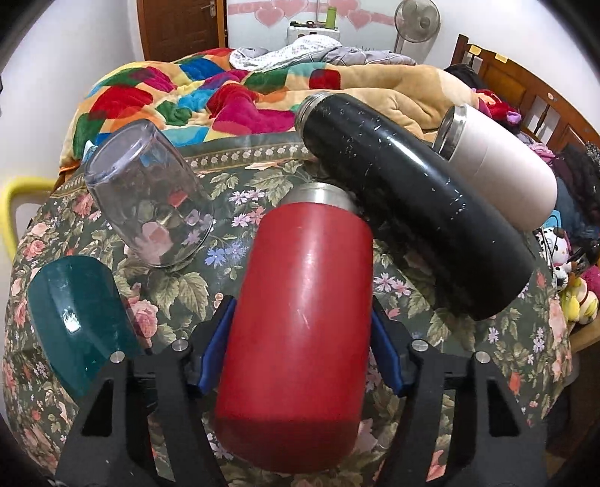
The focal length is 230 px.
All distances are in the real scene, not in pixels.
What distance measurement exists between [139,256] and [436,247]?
0.19m

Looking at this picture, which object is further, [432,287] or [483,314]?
[432,287]

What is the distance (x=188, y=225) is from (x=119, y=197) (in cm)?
5.4

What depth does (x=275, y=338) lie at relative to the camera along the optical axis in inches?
2.73

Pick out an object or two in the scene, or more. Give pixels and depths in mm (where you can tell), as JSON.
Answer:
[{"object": "steel collar", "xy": [450, 127], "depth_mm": 144}, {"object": "translucent teal cup", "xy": [79, 322]}, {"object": "long black flask", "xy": [409, 202], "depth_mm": 122}, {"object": "clear glass tumbler", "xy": [150, 199]}, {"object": "red cup", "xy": [300, 330], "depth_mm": 70}]

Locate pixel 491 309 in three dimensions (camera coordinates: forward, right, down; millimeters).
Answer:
(94, 110, 39)

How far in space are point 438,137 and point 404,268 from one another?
0.438ft

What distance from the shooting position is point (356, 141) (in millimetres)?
138

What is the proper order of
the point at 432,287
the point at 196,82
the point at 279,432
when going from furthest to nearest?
1. the point at 196,82
2. the point at 432,287
3. the point at 279,432

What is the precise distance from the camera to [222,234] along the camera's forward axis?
0.15 metres

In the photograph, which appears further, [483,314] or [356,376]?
[483,314]

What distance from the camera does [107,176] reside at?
84mm

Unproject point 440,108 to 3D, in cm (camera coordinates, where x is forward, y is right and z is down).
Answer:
(41.6, 34.2, -32.6)

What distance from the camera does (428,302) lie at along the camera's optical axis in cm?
13.1

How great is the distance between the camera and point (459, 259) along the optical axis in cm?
10.5

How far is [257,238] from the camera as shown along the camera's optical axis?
0.331 feet

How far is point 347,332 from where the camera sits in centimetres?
7.4

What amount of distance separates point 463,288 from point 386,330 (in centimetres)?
6.7
